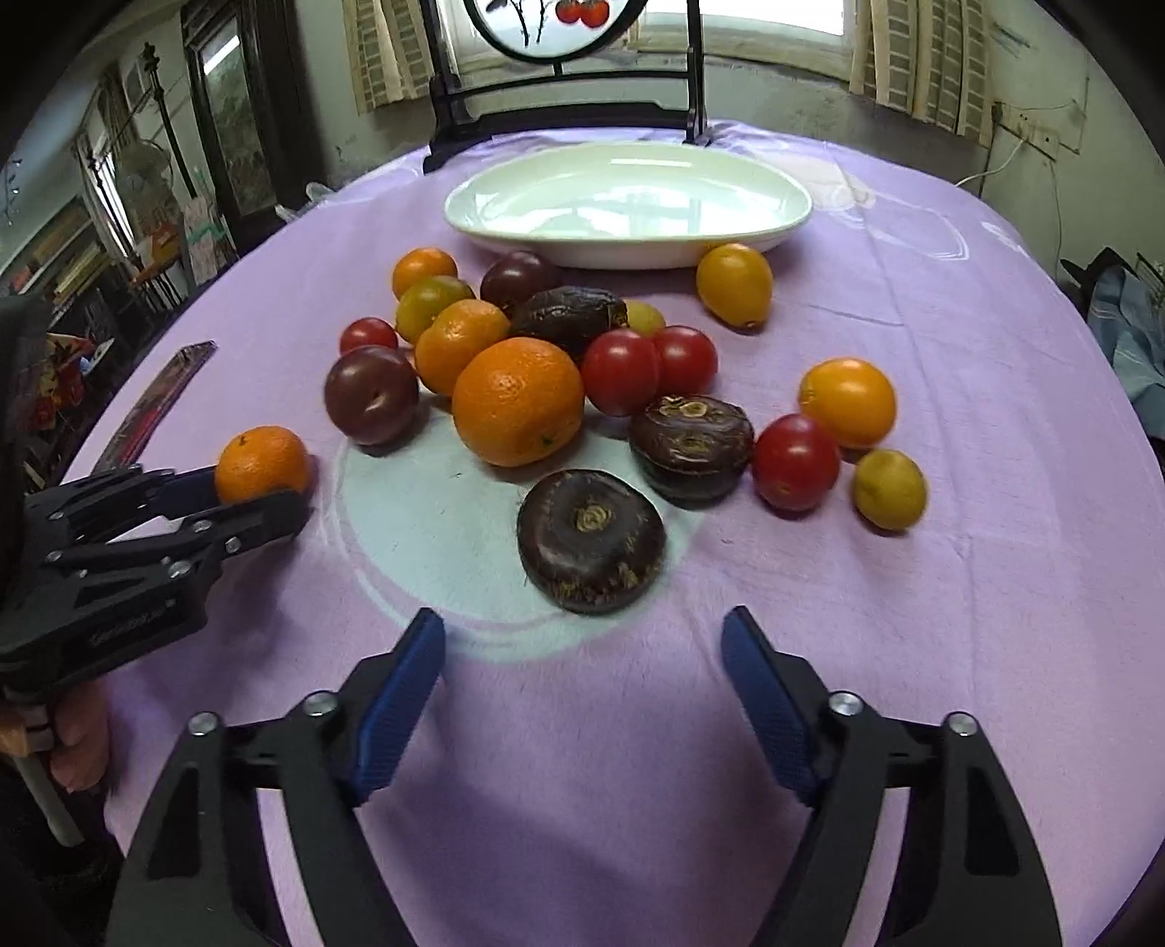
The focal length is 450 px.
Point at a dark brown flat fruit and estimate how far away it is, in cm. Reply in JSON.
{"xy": [592, 540], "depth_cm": 12.2}
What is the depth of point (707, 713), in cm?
10.8
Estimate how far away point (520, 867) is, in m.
0.088
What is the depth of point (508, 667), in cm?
12.1
